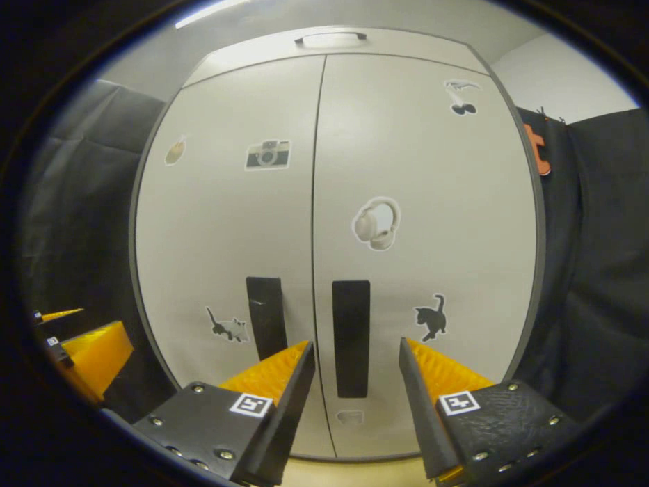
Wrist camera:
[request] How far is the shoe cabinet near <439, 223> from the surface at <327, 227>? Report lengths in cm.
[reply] 9.8
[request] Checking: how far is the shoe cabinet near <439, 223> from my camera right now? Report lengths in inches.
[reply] 6.9
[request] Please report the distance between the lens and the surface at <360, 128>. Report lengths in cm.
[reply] 18.6
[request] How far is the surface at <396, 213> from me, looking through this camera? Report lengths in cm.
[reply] 18.1
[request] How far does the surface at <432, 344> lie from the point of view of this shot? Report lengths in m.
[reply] 0.176
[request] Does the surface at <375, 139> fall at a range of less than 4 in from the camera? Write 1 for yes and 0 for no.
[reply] 0
